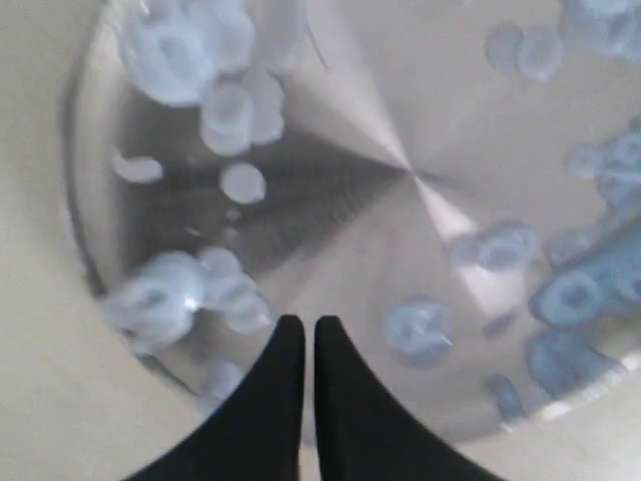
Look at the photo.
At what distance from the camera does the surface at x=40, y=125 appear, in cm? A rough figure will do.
It's about 16 cm away.

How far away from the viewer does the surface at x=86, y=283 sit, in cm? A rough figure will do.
Around 17 cm.

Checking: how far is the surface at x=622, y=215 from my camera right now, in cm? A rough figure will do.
That's 16 cm.

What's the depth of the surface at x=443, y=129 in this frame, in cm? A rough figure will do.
Roughly 16 cm.

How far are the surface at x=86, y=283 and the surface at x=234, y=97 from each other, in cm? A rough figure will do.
approx 8 cm

